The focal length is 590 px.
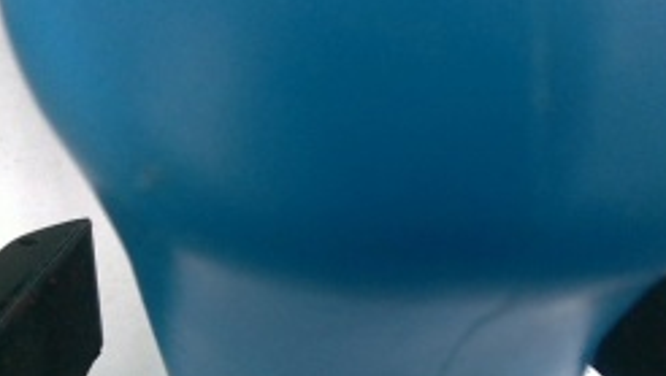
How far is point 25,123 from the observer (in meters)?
0.26

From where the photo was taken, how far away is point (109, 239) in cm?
21.6

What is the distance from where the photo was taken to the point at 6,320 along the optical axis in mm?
64

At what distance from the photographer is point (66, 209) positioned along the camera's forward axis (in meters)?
0.22

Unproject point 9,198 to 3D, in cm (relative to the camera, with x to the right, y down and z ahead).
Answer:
(-13.1, 0.4, 22.7)

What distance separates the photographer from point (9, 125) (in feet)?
0.85

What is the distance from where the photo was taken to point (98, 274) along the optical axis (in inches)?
8.03

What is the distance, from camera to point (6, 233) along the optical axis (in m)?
0.21

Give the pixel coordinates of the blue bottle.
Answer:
(415, 163)

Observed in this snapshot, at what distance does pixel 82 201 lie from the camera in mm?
228
